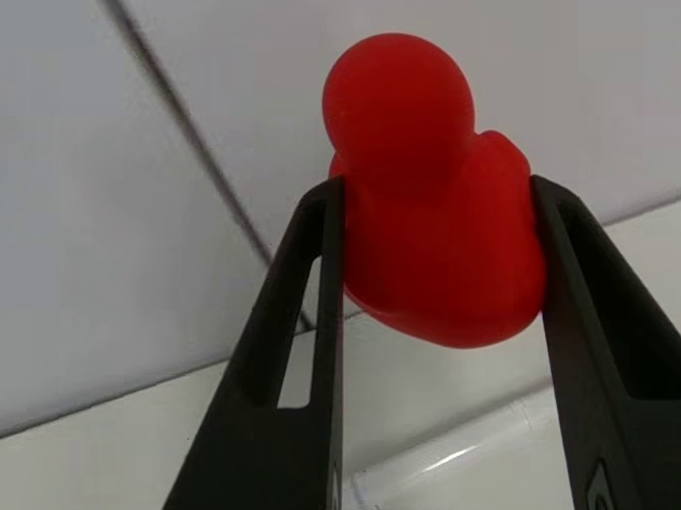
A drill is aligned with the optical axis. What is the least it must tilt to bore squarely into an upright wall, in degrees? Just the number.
53
